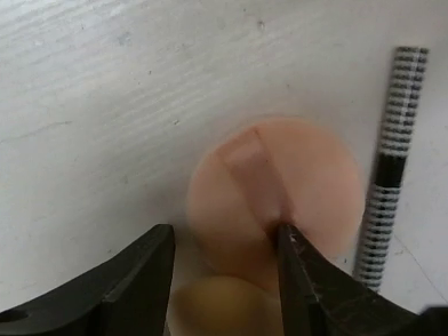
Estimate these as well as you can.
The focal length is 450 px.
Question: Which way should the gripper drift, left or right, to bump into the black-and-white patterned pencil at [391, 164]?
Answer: Right

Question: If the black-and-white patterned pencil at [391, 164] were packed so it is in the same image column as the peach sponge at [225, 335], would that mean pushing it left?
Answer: Yes

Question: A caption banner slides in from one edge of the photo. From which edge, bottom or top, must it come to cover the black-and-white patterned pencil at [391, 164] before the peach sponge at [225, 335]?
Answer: Top

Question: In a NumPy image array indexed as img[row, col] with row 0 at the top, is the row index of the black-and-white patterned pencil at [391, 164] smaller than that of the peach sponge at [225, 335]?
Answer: Yes

